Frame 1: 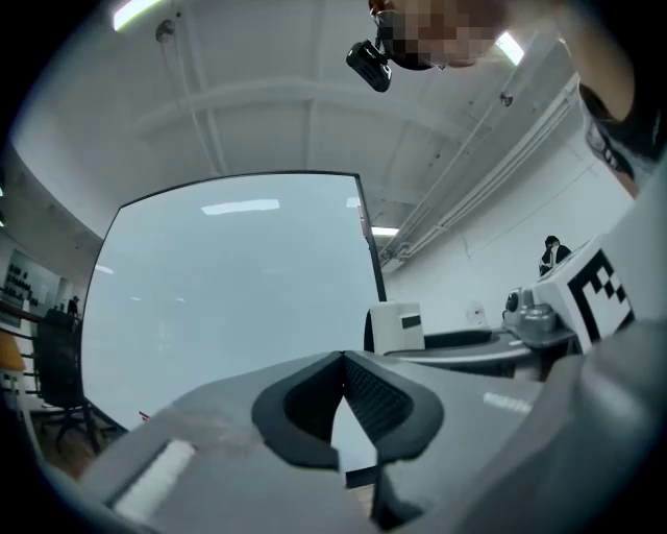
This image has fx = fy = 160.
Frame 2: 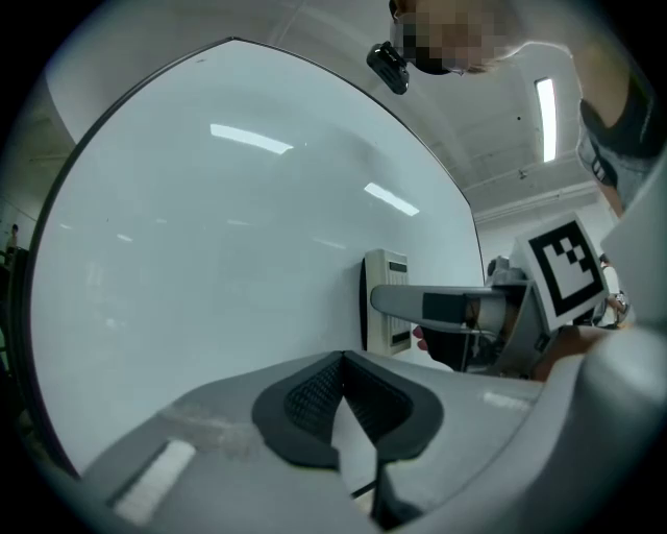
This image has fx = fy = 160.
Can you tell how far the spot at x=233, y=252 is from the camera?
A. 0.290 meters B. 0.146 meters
B
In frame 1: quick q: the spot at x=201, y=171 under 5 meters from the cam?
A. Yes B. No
A
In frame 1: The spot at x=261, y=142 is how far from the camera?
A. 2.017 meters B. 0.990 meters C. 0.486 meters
A
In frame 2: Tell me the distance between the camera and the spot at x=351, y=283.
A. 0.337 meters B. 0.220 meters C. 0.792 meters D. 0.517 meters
B
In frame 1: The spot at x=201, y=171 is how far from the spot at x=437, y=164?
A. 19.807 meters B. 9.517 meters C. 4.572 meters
C
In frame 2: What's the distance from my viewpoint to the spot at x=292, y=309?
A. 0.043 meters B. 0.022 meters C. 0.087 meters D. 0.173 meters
D
